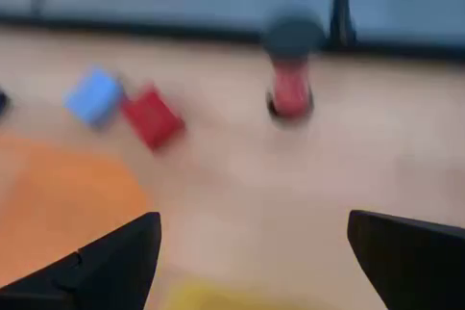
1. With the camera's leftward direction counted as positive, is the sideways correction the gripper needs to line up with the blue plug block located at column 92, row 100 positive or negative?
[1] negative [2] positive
[2] positive
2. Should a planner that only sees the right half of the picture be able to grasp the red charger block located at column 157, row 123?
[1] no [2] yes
[1] no
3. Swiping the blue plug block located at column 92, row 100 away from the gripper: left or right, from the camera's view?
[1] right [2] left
[2] left
